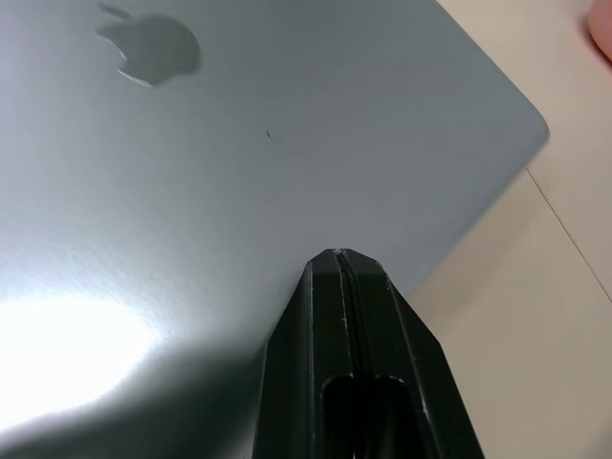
Quick one: the spot at (271, 125) nearer the lens than the spot at (230, 348)?
[A] No [B] Yes
A
For this image, determine the depth of the spot at (42, 300).
[A] 0.080 m [B] 0.138 m
A
Checking: how far is the spot at (305, 156) from my camera right now?
[A] 0.514 m [B] 0.111 m [C] 0.239 m [D] 1.107 m
B
If I'm looking through this camera, how far away is the spot at (144, 227)?
[A] 0.090 m [B] 0.192 m
A
What's the depth to the spot at (432, 251)?
[A] 0.207 m [B] 0.114 m [C] 0.063 m [D] 0.034 m
B
For this image, determine the depth of the spot at (165, 76).
[A] 0.217 m [B] 0.053 m [C] 0.107 m [D] 0.026 m
C
